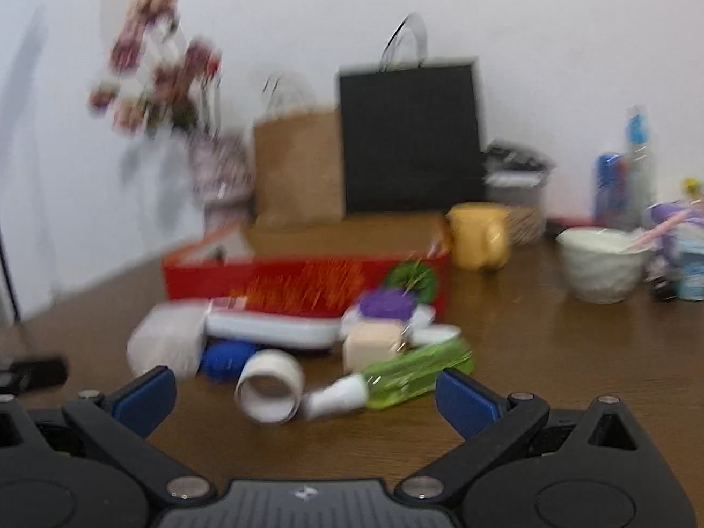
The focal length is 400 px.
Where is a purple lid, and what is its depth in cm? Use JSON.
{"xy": [391, 304], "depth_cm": 35.8}
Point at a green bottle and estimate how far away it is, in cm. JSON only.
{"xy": [379, 386], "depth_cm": 26.6}
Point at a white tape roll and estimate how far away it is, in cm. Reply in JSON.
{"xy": [269, 391], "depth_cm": 29.0}
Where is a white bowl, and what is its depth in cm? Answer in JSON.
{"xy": [600, 265], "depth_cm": 35.3}
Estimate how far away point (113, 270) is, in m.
1.151
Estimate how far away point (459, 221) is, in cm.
54.1
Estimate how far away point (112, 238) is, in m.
1.110
